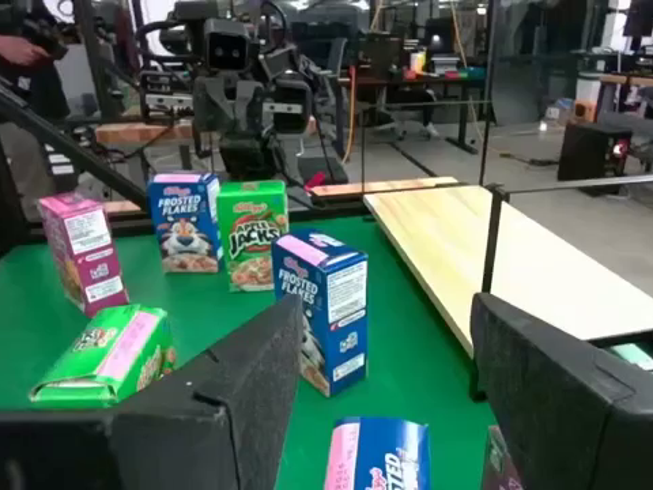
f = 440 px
Compute the norm of the vector from point [12, 373] to point [116, 285]. In cm, please. Answer: ~12.3 centimetres.
Compute the norm of the vector from point [189, 238] to point [448, 296]. In cm, please. Answer: ~32.2 centimetres.
Compute the norm of the vector from point [136, 402] to point [60, 342]. In cm, please. Answer: ~46.7 centimetres.
Depth reading at point [136, 402], in cm? Answer: ~6.2 centimetres.
